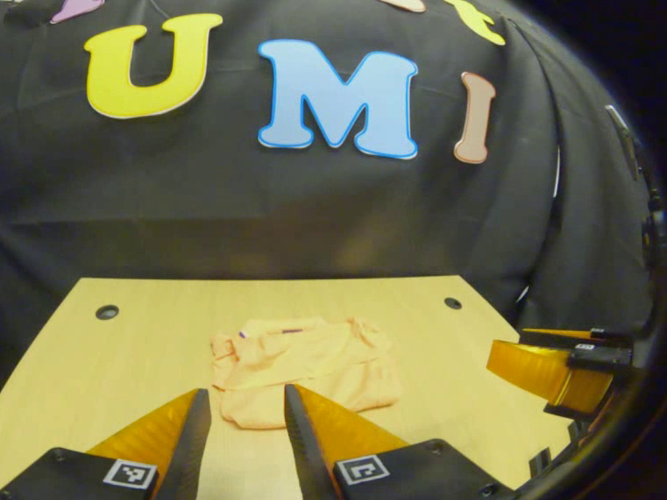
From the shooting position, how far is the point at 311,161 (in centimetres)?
68.1

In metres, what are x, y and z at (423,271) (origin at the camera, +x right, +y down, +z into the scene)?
(0.317, 0.079, 0.952)

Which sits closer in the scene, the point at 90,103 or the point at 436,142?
the point at 90,103

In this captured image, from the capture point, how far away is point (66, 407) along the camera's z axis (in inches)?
10.01

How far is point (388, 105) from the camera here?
0.65 meters

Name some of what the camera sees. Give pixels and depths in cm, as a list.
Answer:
- pale peach shirt (302, 363): 51.4 cm
- light wooden table (137, 366): 41.3 cm

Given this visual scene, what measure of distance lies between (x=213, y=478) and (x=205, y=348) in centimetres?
31.9

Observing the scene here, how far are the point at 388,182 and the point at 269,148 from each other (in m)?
0.34

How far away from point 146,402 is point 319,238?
61.8 cm

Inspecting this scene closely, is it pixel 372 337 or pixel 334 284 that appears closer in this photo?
pixel 372 337

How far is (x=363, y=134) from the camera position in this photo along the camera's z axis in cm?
66.9

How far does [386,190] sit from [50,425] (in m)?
0.98

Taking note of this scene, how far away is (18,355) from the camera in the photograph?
19.29 inches

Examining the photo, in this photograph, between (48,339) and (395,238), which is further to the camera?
(395,238)

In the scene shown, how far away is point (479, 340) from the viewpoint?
65.9 cm

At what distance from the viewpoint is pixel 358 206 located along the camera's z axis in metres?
0.77

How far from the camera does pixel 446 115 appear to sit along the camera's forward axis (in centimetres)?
70.5

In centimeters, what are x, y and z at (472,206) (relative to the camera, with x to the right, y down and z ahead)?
(48.7, -16.8, 88.2)
